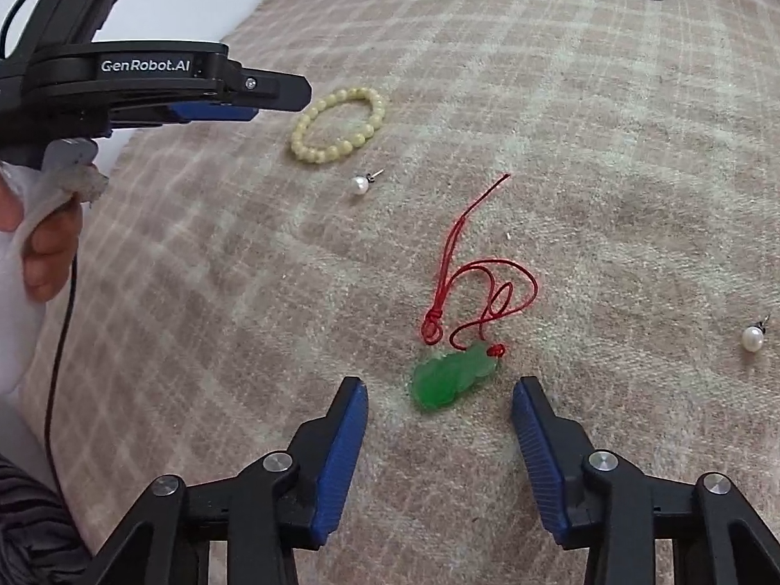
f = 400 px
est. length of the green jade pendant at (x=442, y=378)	1.2in.
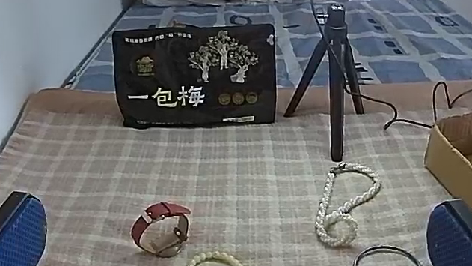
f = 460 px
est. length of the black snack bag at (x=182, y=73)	9.1in.
